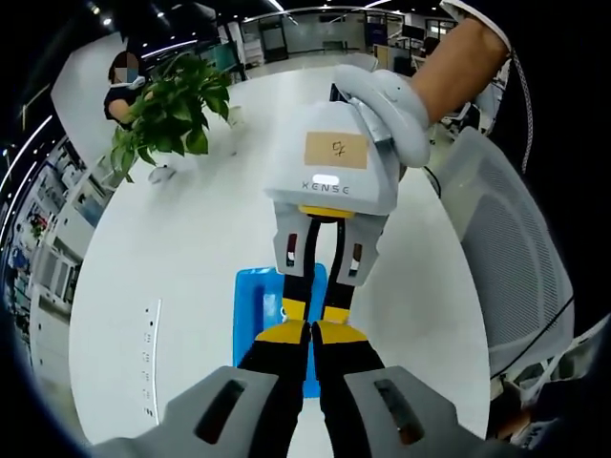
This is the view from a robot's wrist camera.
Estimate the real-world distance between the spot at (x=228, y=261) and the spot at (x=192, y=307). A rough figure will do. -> 109 mm
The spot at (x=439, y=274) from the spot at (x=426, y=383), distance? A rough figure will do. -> 173 mm
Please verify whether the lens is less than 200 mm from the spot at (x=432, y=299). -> no
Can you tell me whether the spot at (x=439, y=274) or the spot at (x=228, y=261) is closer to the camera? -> the spot at (x=439, y=274)
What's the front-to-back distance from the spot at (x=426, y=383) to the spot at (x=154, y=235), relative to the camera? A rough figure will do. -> 215 mm
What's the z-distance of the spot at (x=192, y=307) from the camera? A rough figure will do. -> 288 mm
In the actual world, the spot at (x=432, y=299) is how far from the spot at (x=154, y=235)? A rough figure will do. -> 604 mm
